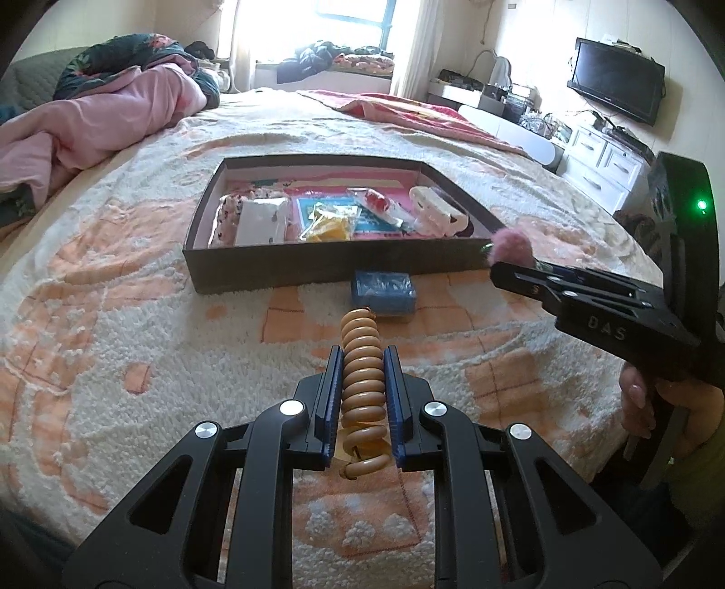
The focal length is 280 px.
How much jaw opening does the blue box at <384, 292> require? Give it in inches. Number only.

1.7

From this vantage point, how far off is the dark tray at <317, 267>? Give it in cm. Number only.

20.4

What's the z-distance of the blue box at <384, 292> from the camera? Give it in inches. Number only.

7.3

